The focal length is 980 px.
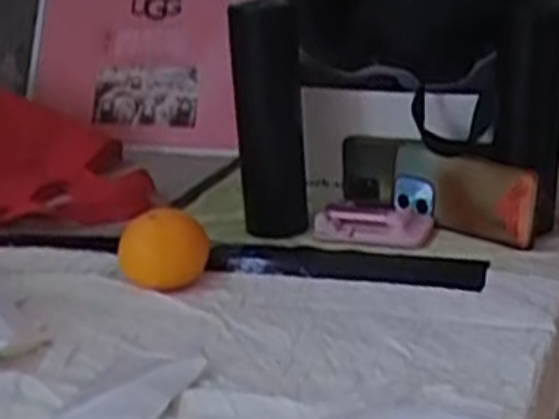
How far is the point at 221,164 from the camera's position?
43.18 inches

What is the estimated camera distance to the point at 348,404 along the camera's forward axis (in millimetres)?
638

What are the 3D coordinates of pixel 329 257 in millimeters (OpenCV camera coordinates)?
(44, 42, 853)

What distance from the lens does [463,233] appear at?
881 mm

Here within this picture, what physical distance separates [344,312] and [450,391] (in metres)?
0.134

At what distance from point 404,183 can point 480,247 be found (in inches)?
3.96

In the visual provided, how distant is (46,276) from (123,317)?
0.105 m

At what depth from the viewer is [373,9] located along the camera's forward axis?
3.403ft

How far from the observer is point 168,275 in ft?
2.662

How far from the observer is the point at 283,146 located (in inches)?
35.69

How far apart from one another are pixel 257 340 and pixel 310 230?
19.6cm

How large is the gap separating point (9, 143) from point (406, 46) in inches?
17.10

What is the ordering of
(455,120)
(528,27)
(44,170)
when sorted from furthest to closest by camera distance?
1. (44,170)
2. (455,120)
3. (528,27)

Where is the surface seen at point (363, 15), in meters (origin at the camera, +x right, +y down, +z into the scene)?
(0.092, -0.212, 1.071)

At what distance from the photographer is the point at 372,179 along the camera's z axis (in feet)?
3.115

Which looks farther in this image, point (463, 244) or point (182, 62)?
point (182, 62)

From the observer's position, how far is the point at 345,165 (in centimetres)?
96.1

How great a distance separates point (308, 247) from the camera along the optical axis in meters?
0.888

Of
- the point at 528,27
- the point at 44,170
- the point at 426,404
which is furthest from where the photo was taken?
the point at 44,170

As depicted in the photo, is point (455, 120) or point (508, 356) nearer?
point (508, 356)

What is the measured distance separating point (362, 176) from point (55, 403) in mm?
398

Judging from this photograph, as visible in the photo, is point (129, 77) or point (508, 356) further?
point (129, 77)

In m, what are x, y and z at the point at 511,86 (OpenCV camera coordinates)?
(0.202, -0.108, 0.848)
